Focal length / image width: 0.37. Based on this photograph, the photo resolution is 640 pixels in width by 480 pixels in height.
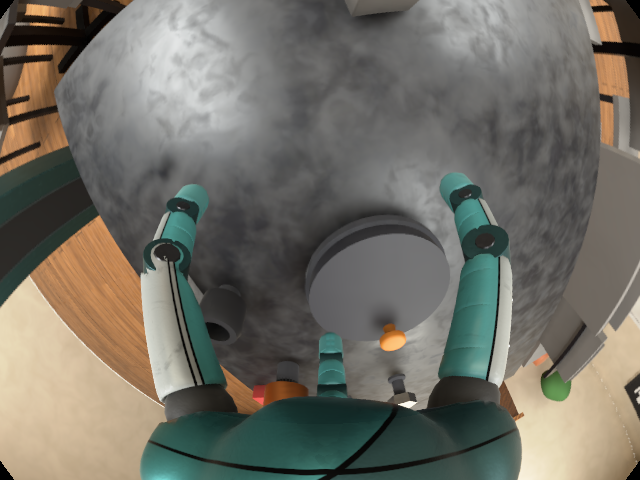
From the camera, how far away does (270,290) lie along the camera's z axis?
0.30 meters

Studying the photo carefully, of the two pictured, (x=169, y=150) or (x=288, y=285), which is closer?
(x=169, y=150)

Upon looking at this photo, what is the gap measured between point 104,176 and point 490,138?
479 mm

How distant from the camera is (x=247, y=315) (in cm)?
32.8

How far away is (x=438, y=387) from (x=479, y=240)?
50 mm

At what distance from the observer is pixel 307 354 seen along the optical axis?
38.4 cm

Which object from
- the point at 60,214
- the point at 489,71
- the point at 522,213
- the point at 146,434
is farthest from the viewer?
the point at 146,434

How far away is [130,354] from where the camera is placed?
1.84 m

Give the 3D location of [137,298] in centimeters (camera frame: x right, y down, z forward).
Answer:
(-136.8, 43.8, 134.6)

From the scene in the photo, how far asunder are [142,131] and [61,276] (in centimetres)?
264.1

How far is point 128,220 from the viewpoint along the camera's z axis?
242 mm

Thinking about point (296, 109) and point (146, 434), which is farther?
point (146, 434)

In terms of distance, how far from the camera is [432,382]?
0.50 metres

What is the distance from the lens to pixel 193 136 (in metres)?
0.20

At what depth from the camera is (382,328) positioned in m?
0.29

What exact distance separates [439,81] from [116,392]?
4.67 metres

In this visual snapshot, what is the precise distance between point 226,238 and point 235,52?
0.20 metres

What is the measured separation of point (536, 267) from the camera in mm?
305

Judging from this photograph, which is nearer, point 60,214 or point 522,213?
point 522,213

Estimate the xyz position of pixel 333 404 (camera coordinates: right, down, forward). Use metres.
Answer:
(0.002, 0.023, 0.028)

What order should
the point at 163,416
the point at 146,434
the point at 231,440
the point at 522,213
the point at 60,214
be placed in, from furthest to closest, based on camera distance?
the point at 163,416
the point at 146,434
the point at 60,214
the point at 522,213
the point at 231,440

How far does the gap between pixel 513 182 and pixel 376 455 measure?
338mm

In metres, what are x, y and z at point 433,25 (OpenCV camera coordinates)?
(0.112, -0.212, 0.142)
